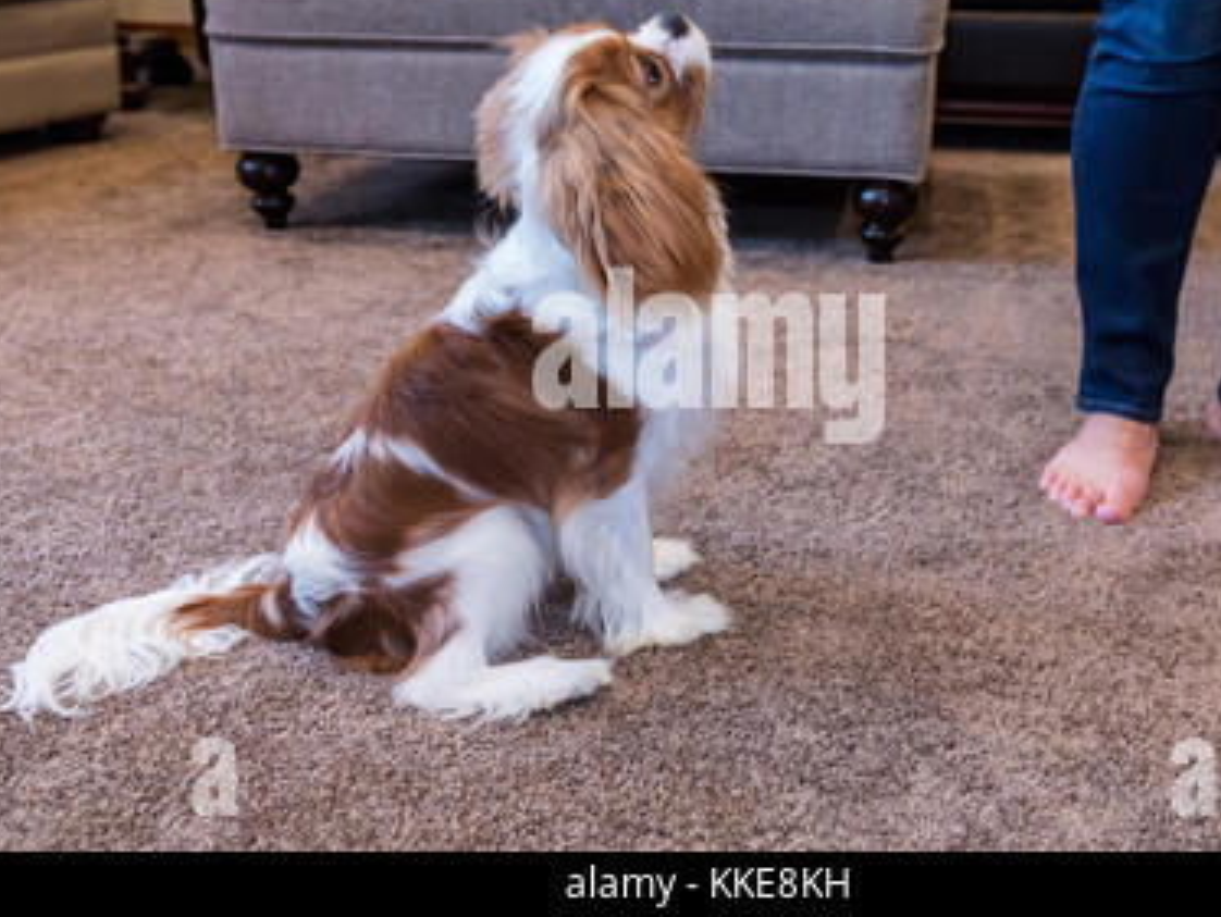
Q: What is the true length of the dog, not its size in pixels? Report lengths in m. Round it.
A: 0.7
